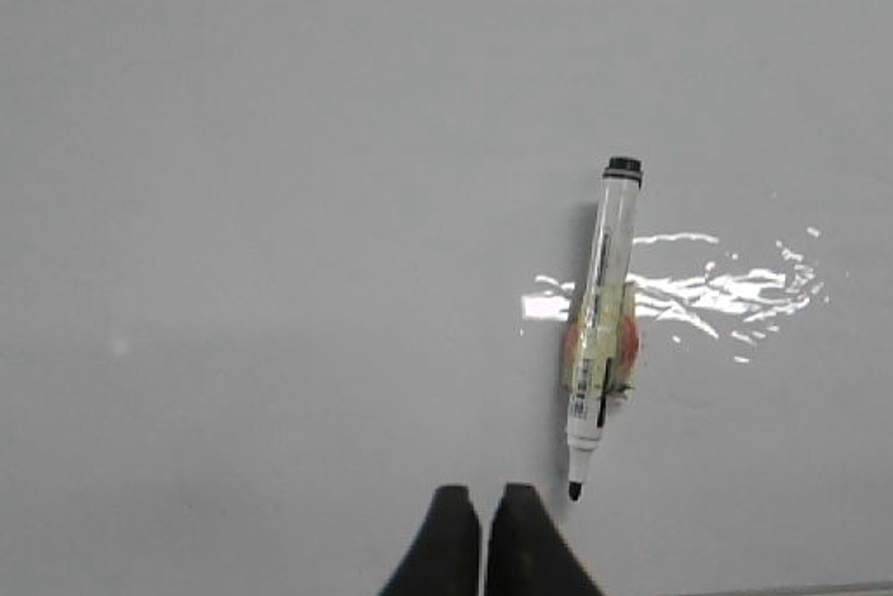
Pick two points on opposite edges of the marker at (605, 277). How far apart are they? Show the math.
Actual size ≈ 13.3 cm
Edges: (572, 499), (623, 158)
Size in pixels = √((623 − 572)² + (499 − 158)²) = 345 px
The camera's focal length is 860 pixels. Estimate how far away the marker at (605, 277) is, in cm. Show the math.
Depth = focal length × actual size ÷ size in pixels = 860 × 13.3 ÷ 345 = 33.2 cm
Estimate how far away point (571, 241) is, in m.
0.355
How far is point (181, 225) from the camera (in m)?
0.351
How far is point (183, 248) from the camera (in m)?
0.351
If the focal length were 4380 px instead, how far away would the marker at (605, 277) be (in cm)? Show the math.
Depth = focal length × actual size ÷ size in pixels = 4380 × 13.3 ÷ 345 = 168.9 cm
